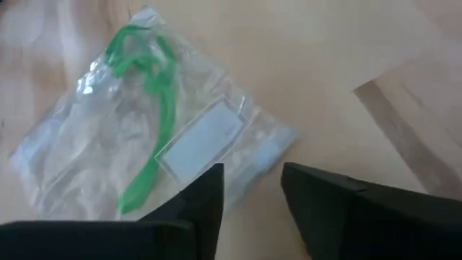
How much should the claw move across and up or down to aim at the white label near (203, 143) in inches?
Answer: left 1.1; up 0.2
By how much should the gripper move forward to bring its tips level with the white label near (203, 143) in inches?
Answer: 0.9
